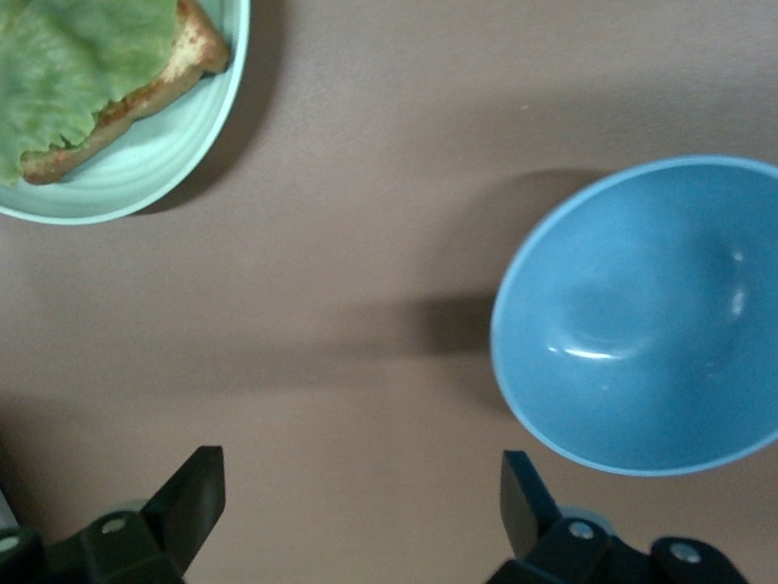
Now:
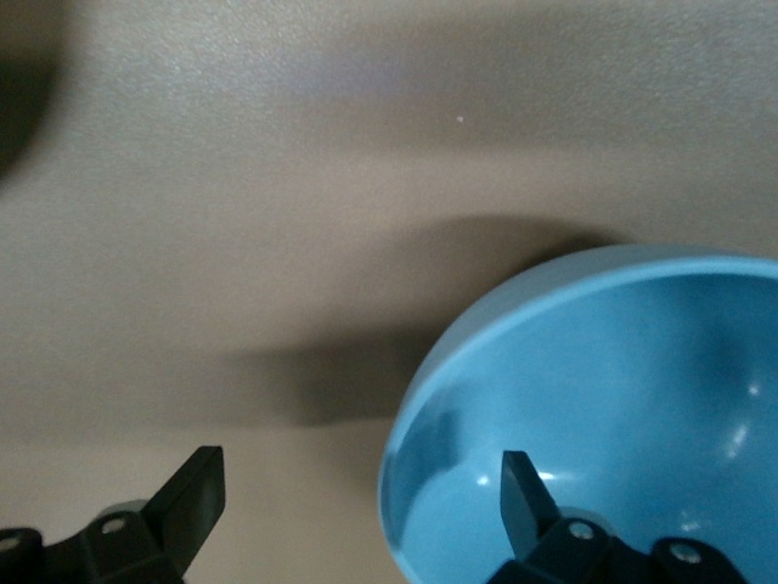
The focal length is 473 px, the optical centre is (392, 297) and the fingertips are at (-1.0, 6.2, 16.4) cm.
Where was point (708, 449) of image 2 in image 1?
[718, 311]
